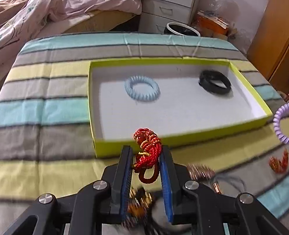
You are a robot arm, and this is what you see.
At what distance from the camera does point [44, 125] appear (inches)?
8.3 in or so.
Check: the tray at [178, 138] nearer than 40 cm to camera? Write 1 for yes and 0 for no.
1
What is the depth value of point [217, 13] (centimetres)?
Close to 133.2 cm.
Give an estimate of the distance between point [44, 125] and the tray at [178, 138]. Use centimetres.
Around 17.0 cm, point to point.
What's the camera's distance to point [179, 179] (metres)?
0.084 m from the camera.
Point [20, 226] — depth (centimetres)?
Around 4.7 cm.
